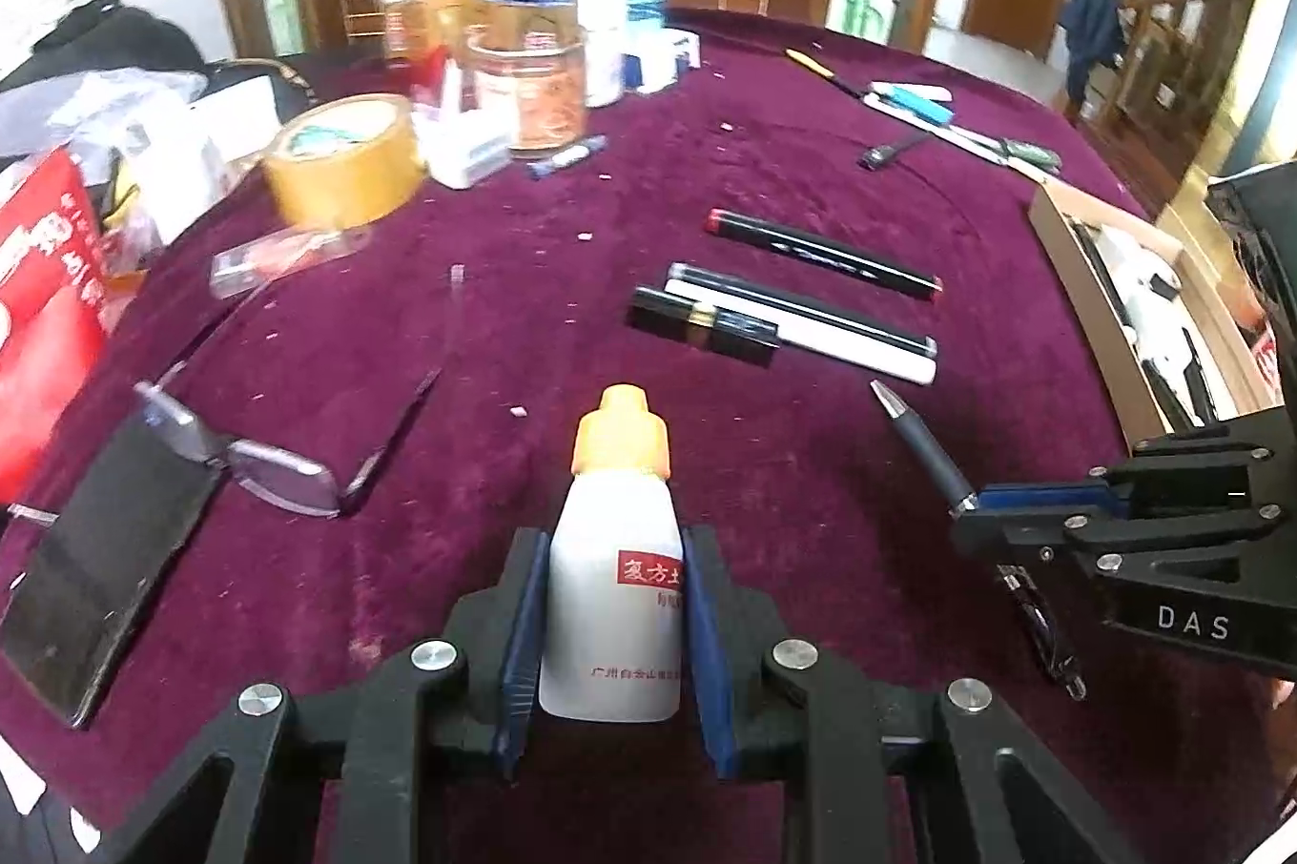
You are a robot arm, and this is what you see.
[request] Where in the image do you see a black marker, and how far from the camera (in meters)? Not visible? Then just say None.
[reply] (823, 253), 0.320 m
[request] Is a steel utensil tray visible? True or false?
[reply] false
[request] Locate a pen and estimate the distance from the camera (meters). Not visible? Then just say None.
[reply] (918, 442), 0.181 m
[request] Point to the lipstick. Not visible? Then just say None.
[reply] (704, 324)
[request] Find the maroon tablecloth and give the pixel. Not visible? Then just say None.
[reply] (489, 356)
